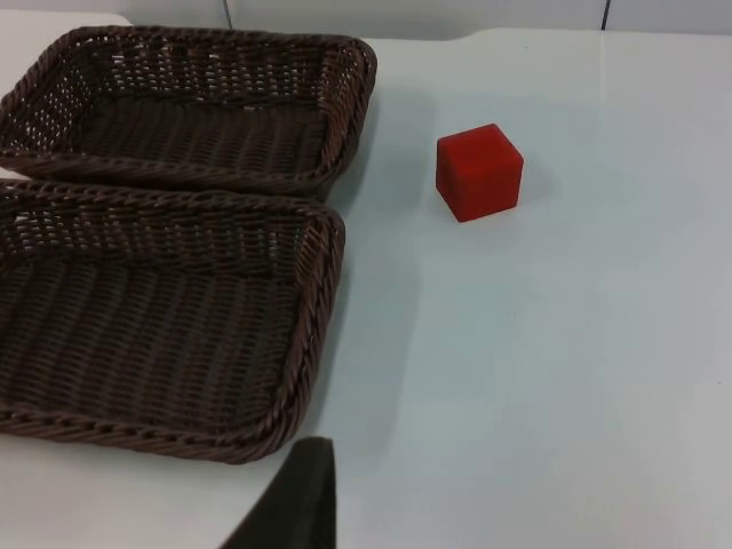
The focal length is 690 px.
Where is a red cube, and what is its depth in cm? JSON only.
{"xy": [478, 162], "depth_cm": 51.3}
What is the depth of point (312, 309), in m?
0.418
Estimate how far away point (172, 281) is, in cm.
50.1
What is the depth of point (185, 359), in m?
0.456
